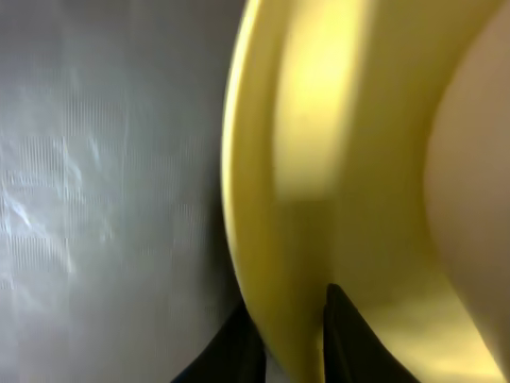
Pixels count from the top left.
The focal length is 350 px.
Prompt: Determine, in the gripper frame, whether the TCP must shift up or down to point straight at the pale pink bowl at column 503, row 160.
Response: up

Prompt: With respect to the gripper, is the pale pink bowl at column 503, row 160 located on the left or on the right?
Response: right

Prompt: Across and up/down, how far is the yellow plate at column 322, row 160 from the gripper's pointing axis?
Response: right by 9 mm and up by 43 mm

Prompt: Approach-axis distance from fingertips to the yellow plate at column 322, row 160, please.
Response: 7 mm

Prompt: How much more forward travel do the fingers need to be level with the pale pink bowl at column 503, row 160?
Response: 12 mm

